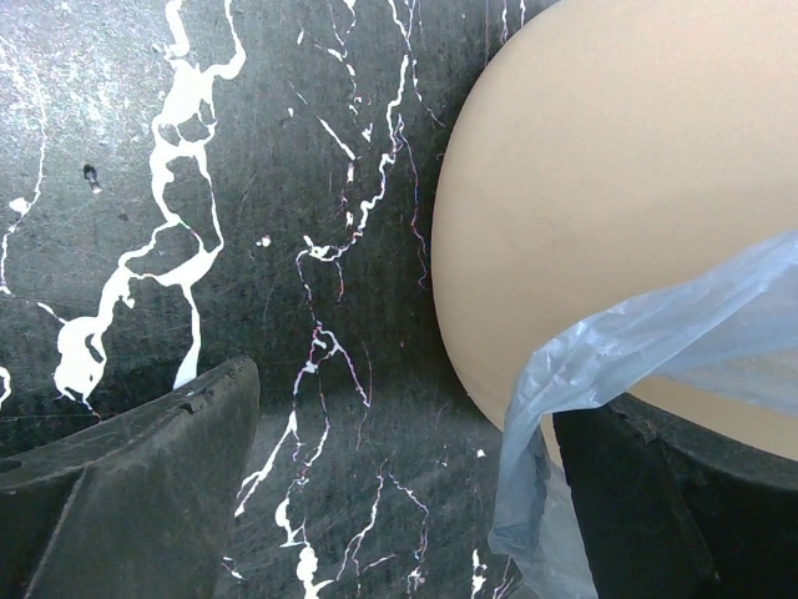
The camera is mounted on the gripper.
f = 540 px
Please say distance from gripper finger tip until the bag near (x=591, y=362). about 5.1 centimetres
